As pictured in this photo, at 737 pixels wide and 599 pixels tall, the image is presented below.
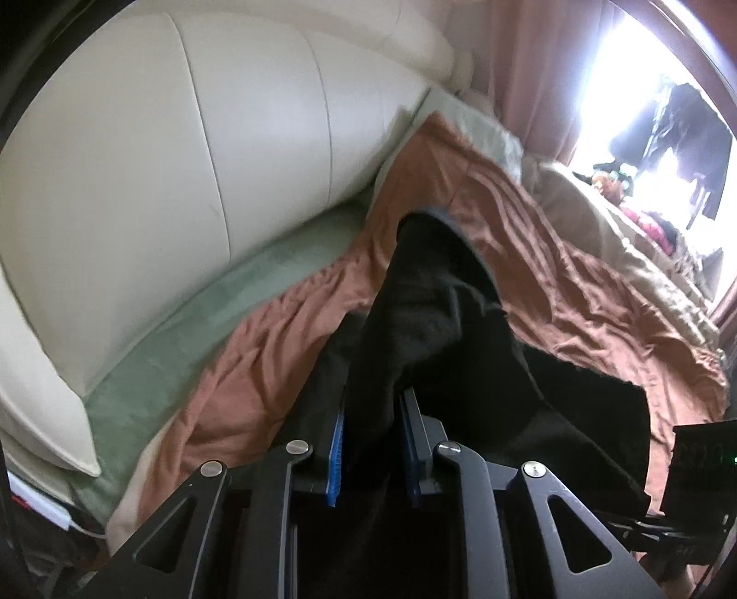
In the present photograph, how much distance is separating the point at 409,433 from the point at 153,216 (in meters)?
0.285

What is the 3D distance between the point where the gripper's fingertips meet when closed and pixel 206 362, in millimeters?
251

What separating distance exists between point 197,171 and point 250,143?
7.8 cm

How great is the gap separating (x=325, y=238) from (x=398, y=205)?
0.533 feet

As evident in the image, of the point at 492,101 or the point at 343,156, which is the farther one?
the point at 492,101

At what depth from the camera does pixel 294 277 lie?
0.432 metres

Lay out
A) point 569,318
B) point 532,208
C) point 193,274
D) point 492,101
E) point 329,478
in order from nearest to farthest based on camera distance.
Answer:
point 329,478, point 193,274, point 569,318, point 532,208, point 492,101

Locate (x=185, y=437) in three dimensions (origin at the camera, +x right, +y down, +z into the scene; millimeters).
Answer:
(-172, 110, 206)

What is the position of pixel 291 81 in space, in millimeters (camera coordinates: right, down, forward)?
(-105, -317, 270)

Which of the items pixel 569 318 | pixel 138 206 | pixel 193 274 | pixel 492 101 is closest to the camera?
pixel 138 206

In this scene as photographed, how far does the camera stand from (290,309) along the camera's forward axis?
0.371m

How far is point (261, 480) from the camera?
0.196 ft

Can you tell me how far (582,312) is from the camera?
54.0cm

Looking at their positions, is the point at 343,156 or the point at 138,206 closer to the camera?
the point at 138,206

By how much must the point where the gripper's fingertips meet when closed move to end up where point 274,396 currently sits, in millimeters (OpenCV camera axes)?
(-99, 46, 146)

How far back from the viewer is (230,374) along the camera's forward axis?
0.897ft

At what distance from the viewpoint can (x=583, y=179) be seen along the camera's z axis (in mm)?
1268

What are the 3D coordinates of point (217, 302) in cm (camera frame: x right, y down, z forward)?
(-21.2, -2.3, 35.3)

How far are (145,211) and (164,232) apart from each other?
0.116ft

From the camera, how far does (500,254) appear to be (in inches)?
19.70

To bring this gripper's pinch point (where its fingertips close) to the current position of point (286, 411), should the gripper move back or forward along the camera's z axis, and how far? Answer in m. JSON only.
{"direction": "forward", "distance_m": 0.137}

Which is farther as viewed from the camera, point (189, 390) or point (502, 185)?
point (502, 185)

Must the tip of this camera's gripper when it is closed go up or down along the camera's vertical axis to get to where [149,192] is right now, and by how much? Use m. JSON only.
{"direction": "up", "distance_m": 0.152}

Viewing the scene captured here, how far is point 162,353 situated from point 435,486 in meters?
0.346

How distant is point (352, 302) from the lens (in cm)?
41.1

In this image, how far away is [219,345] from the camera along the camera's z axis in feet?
1.025

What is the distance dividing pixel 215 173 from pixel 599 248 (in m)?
1.083
